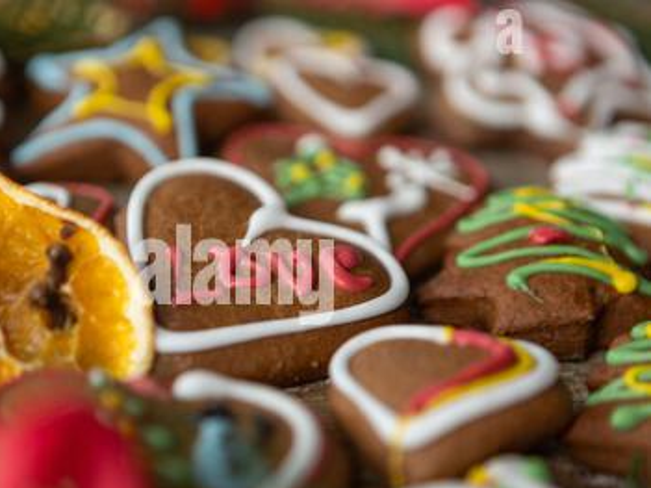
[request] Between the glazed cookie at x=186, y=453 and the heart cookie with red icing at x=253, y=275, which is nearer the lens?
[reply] The glazed cookie.
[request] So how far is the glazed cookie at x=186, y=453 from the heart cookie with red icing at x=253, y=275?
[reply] 6.1 cm.
